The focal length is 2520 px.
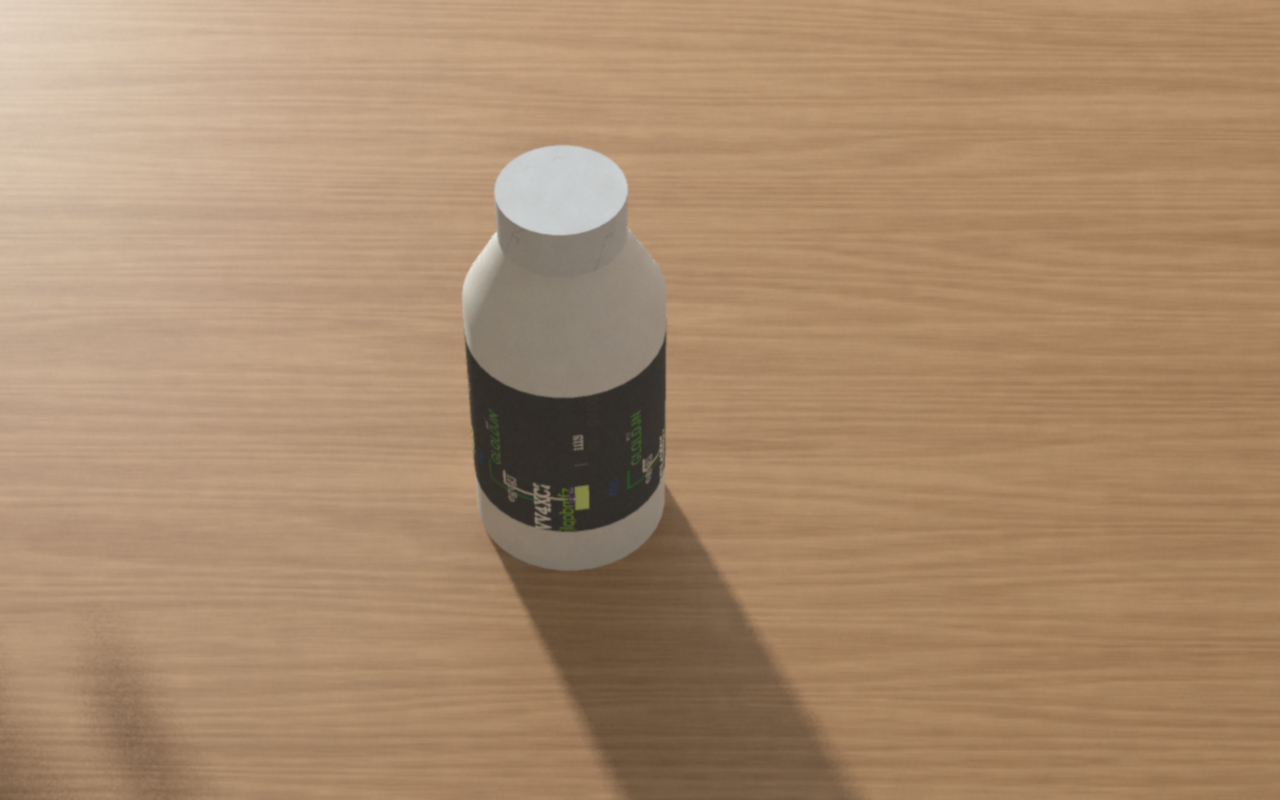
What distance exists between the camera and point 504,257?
0.573 metres

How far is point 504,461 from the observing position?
0.606 metres

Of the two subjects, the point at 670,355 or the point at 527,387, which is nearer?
the point at 527,387

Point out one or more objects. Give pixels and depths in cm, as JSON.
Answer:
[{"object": "bottle", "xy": [566, 366], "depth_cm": 57.4}]

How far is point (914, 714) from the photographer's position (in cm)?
59.8

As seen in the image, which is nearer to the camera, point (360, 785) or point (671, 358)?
point (360, 785)

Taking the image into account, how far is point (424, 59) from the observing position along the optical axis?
76.4 cm

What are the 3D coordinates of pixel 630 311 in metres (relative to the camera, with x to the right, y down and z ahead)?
(-0.002, -0.020, 0.576)

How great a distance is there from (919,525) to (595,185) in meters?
0.134

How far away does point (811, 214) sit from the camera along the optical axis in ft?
2.352

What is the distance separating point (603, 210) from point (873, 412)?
0.433 ft

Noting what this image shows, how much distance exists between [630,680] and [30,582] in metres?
0.152

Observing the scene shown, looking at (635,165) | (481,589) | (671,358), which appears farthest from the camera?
(635,165)

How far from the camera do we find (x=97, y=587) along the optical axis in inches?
24.58

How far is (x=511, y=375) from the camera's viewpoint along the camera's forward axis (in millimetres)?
581

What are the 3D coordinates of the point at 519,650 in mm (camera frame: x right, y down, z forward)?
(-29, 61, 611)

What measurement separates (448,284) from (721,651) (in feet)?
0.482

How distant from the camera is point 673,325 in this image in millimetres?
687
